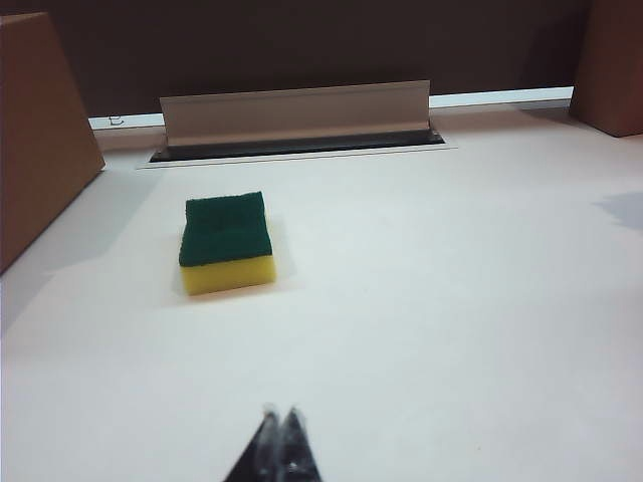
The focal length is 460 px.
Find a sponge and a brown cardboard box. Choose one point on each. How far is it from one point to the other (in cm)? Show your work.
Sponge: at (226, 248), depth ≈ 35.2 cm
Brown cardboard box: at (50, 155), depth ≈ 45.8 cm
Gap across the image ≈ 21.8 cm
Depth gap = 45.8 - 35.2 = 10.6 cm
Straight-line distance = √(gap across the image² + depth gap²) = √(21.8² + 10.6²) = 24.2 cm
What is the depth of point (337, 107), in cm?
64.4
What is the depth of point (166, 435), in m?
0.249
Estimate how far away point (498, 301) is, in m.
0.327
